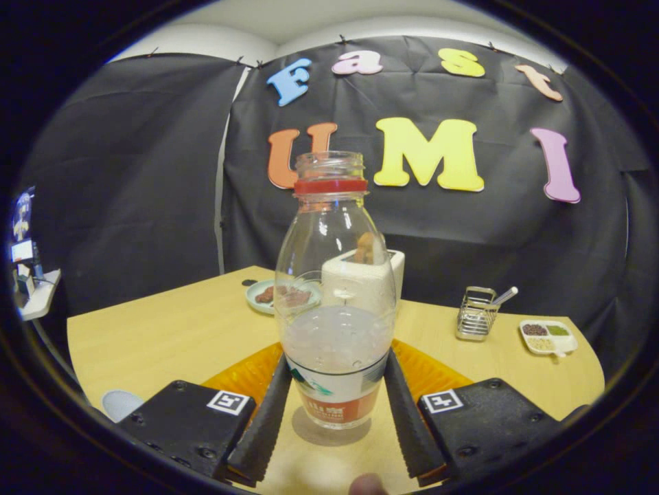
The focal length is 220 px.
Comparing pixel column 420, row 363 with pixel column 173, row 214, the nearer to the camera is pixel column 420, row 363.
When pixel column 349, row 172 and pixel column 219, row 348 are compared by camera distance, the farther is pixel column 219, row 348.
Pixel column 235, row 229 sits 1035 millimetres from the camera.
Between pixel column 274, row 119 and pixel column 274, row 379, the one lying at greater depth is pixel column 274, row 119.
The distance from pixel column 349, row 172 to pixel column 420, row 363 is 115 millimetres.
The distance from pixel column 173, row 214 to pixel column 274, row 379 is 1077 millimetres.
